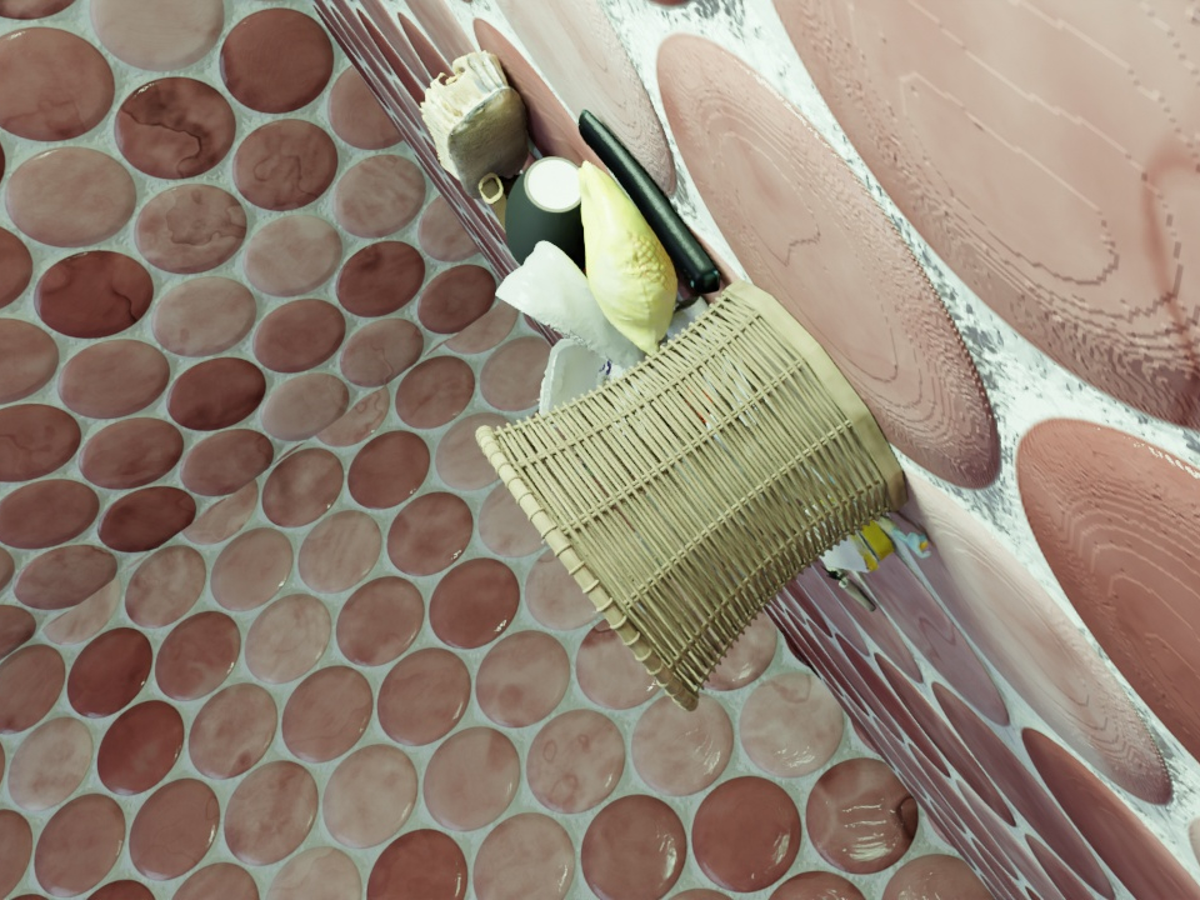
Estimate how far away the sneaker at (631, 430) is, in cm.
140.2
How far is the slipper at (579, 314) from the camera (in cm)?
102.5
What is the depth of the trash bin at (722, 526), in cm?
123.0
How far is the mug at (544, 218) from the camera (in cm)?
99.5
